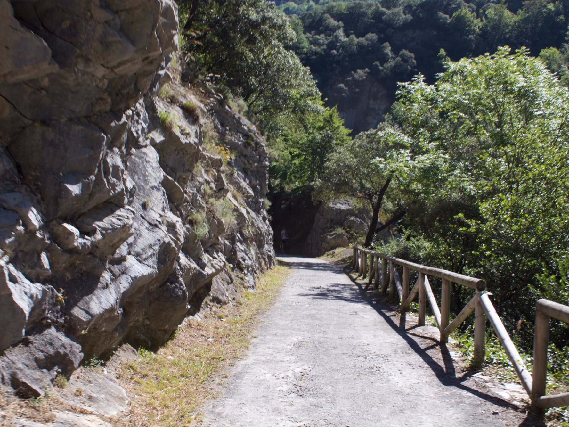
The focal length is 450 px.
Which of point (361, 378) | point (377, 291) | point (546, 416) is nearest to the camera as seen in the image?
point (546, 416)

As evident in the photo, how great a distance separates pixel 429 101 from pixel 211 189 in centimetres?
1128

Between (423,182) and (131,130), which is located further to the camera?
(423,182)

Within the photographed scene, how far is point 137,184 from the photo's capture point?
20.0 feet

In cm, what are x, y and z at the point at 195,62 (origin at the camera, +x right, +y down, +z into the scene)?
(-288, -486, 1461)

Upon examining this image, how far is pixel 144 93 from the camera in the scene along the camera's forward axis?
250 inches

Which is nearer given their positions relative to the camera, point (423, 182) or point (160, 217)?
point (160, 217)

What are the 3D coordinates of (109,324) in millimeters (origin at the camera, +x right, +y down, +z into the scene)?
(-1839, 1168, 4779)

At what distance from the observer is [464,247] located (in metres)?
10.7

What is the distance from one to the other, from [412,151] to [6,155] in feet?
56.0

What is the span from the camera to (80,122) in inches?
183

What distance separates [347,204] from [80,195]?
27.3 metres

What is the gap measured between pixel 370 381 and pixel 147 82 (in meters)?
4.37

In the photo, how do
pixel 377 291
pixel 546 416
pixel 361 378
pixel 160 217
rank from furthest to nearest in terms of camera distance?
pixel 377 291
pixel 160 217
pixel 361 378
pixel 546 416

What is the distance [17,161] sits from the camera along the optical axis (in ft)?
13.5

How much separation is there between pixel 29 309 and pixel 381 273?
30.7 ft

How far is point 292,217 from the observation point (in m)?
37.7

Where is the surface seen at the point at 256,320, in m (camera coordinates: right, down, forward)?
(-0.52, 2.00, 8.42)

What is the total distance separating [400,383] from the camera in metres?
5.05

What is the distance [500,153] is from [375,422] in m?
10.2

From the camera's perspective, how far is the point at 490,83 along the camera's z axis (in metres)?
13.8

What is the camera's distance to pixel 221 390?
494 cm

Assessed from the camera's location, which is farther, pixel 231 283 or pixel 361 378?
pixel 231 283
